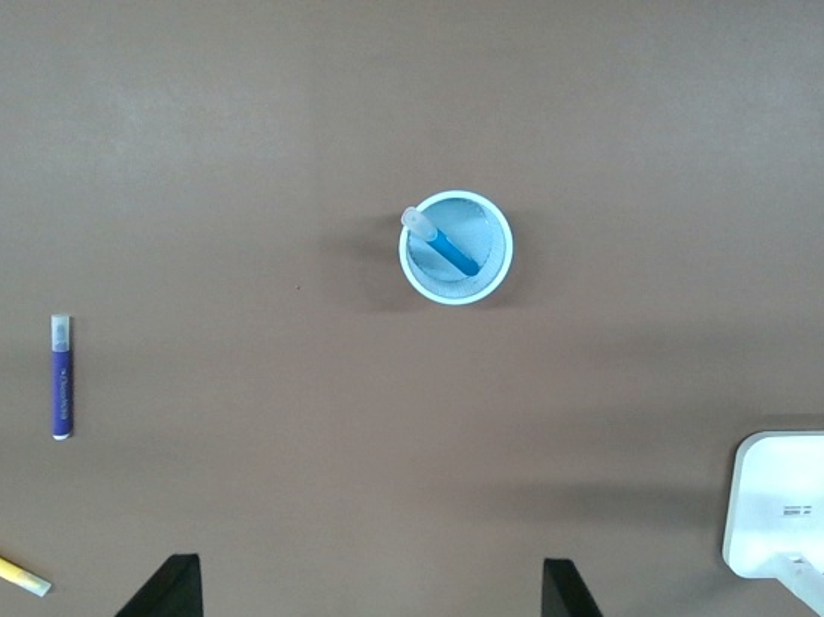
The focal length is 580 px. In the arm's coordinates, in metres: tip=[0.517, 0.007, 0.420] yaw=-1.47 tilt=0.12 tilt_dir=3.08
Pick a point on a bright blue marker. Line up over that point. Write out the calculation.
Bright blue marker: pixel (450, 244)
Going straight down, the gripper lands at: (408, 321)
Error right in the image: about 0.038 m
Error up in the image: about 0.077 m
Image right, in the arm's axes = (cos(yaw), sin(yaw)) = (cos(-1.47), sin(-1.47)) = (0.101, -0.995)
Image up, in the arm's axes = (-sin(yaw), cos(yaw)) = (0.995, 0.101)
Move = error right * image right + error up * image up = 0.038 * (0.101, -0.995) + 0.077 * (0.995, 0.101) = (0.080, -0.030) m
Goal = tip + move = (0.517, 0.007) + (0.080, -0.030) = (0.597, -0.023) m
Distance to move = sqrt(0.080^2 + (-0.030)^2) = 0.085 m
Lined up already (within 0.02 m)? 0.085 >= 0.02, so no
